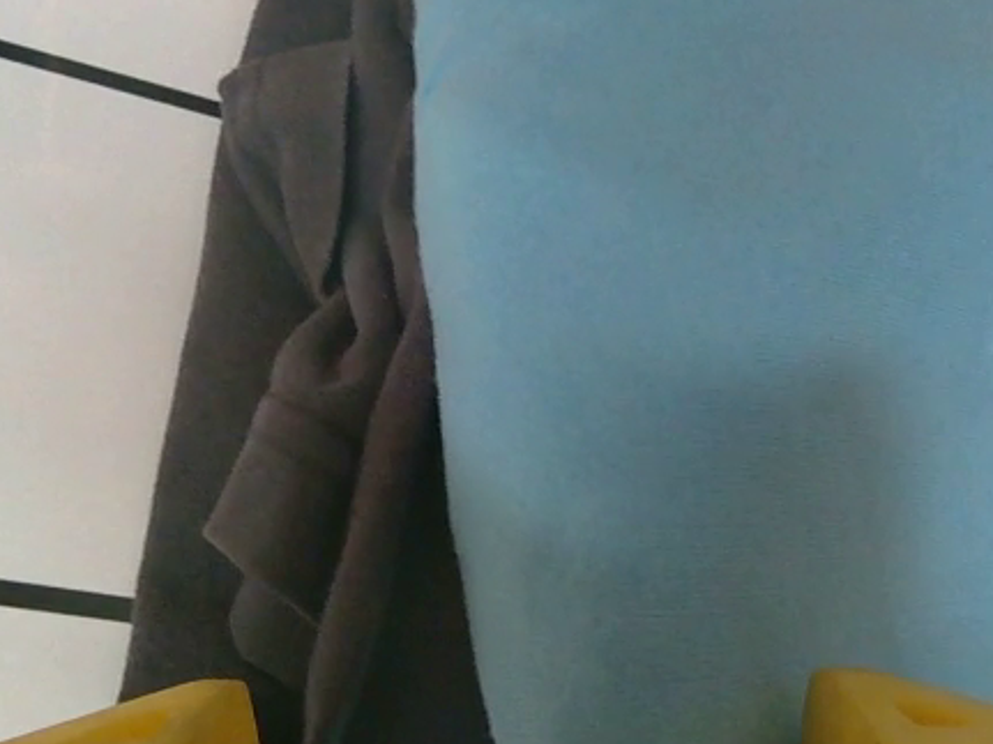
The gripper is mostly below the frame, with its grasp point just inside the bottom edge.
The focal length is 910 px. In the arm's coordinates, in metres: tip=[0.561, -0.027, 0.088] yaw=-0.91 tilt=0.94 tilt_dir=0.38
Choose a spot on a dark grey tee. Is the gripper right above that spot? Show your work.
Dark grey tee: at (312, 494)
Spot straight below the gripper: (526, 723)
Offset right in the image ≈ -0.020 m
Offset up in the image ≈ 0.032 m
Image right, in the arm's axes = (cos(yaw), sin(yaw)) = (cos(-0.91), sin(-0.91)) = (0.614, -0.790)
Image up, in the arm's axes = (-sin(yaw), cos(yaw)) = (0.790, 0.614)
Move = offset right * image right + offset up * image up = -0.020 * (0.614, -0.790) + 0.032 * (0.790, 0.614) = (0.013, 0.035) m
Goal = tip + move = (0.561, -0.027) + (0.013, 0.035) = (0.574, 0.008) m
Length of the move = sqrt(0.013^2 + 0.035^2) = 0.037 m
Lined up (within 0.02 m)? 0.037 >= 0.02, so no
